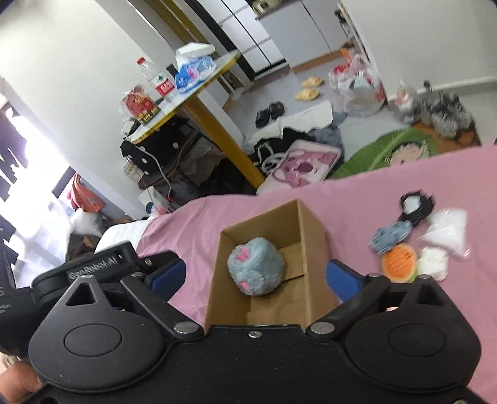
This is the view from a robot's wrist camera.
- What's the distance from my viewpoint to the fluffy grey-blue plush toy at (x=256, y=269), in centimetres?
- 32 cm.
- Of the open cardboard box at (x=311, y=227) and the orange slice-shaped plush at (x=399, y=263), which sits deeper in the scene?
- The open cardboard box.
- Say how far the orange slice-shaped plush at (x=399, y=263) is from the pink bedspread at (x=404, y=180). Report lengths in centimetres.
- 15 cm.
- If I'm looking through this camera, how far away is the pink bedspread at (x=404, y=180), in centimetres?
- 32 cm.
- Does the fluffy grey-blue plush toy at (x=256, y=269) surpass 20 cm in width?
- Nope.
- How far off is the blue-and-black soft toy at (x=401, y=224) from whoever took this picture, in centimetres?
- 27 cm.
